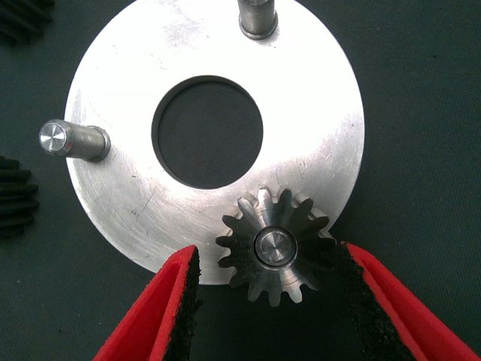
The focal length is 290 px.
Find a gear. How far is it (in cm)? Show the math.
Position in the image: (278, 242)
Endpoints: (226, 235), (326, 258)
Span in the image = sqrt((326 - 226)^2 + (258 - 235)^2) = 103 px
Physical span: about 3.4 cm
Distance = focal length * physical span / span in the image = 290 * 3.4 / 103 = 9.6 cm
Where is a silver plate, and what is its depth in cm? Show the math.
Position in the image: (161, 43)
Endpoints: (111, 142), (363, 142)
Span in the image = 363 - 111 = 252 px
Physical span: about 10.9 cm
Distance = focal length * physical span / span in the image = 290 * 10.9 / 252 = 12.5 cm
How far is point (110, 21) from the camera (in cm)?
12.8
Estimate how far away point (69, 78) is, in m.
0.14
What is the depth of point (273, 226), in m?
0.10
